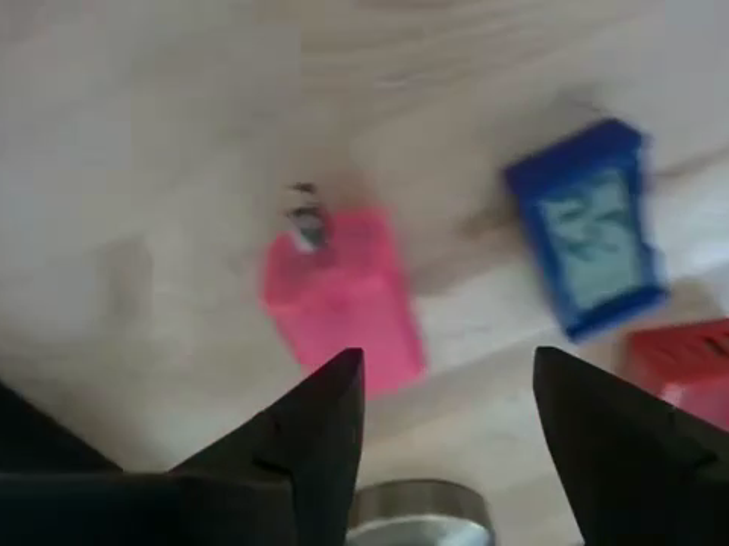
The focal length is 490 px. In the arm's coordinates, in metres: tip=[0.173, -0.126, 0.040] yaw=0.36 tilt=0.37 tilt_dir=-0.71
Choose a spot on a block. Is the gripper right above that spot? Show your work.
Block: at (345, 296)
Where the gripper would land: (403, 235)
Gap right in the image ≈ -0.020 m
Gap up in the image ≈ 0.002 m
Image right, in the arm's axes = (cos(yaw), sin(yaw)) = (cos(0.36), sin(0.36)) = (0.936, 0.352)
Image up, in the arm's axes = (-sin(yaw), cos(yaw)) = (-0.352, 0.936)
Move = gap right · image right + gap up · image up = -0.020 · (0.936, 0.352) + 0.002 · (-0.352, 0.936) = (-0.019, -0.005) m
New position = tip + move = (0.173, -0.126) + (-0.019, -0.005) = (0.154, -0.131) m
Distance to move = √((-0.019)² + (-0.005)²) = 0.01965 m
Lined up (within 0.02 m)? 0.01965 < 0.02, so yes
